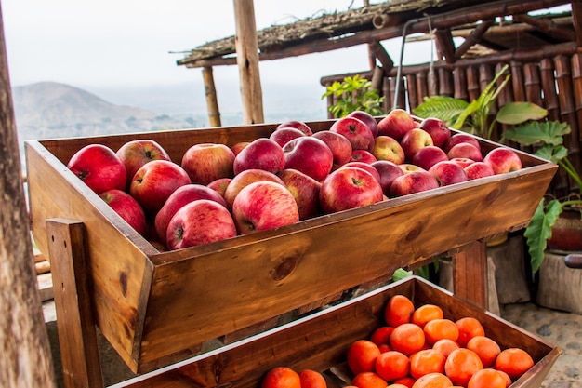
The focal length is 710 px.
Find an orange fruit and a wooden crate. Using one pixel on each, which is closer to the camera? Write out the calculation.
Orange fruit: at (513, 362), depth ≈ 119.5 cm
Wooden crate: at (256, 261), depth ≈ 85.1 cm
Depths: 85.1 < 119.5
Closer to the camera: wooden crate
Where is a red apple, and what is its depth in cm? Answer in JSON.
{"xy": [200, 224], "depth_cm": 86.9}
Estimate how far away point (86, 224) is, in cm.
88.1
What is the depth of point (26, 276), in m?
0.739
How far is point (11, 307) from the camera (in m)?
0.731
